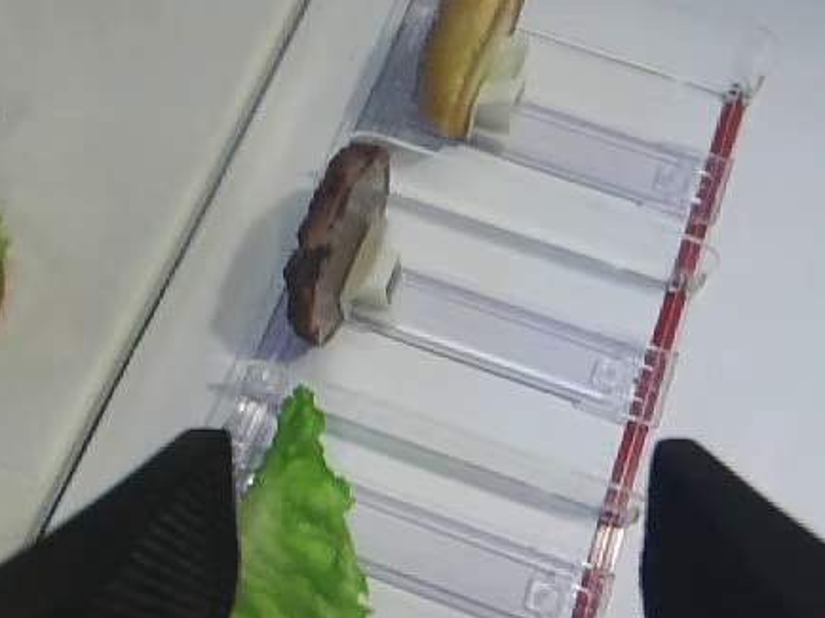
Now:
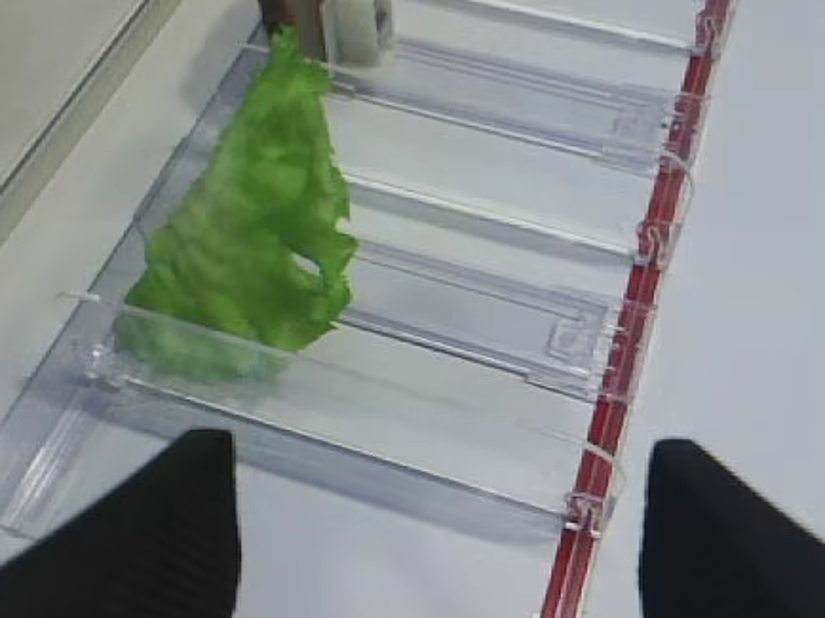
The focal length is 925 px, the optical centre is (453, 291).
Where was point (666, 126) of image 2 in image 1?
[635, 380]
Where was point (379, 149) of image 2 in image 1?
[388, 391]
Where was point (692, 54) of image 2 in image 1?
[668, 289]
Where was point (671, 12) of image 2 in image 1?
[654, 241]
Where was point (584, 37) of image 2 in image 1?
[574, 265]
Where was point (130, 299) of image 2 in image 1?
hidden
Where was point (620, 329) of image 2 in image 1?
[583, 590]
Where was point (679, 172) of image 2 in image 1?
[646, 422]
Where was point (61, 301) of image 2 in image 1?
hidden
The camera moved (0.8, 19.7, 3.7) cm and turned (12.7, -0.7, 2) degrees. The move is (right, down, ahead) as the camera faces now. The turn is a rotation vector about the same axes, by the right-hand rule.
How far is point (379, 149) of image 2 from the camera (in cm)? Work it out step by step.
Match in image 1: (388, 391)
Lens distortion: small
With the camera's turn undone = (388, 391) rotated by (-12.7, 0.7, -2) degrees = (404, 609)
Disparity in y = 609 - 149 = 460 px
Pixels from centre = 609 - 291 = 318 px
Depth = (focal length × move down - pixels from centre × move ahead) / disparity = (925 × 19.7 - 318 × 3.7) / 460 = (18222.5 - 1176.6) / 460 = 17045.9 / 460 = 37.1 cm
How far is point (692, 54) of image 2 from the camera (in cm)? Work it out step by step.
Match in image 1: (668, 289)
Lens distortion: small
With the camera's turn undone = (668, 289) rotated by (-12.7, 0.7, -2) degrees = (689, 490)
Disparity in y = 490 - 54 = 436 px
Pixels from centre = 490 - 291 = 199 px
Depth = (focal length × move down - pixels from centre × move ahead) / disparity = (925 × 19.7 - 199 × 3.7) / 436 = (18222.5 - 736.3) / 436 = 17486.2 / 436 = 40.1 cm
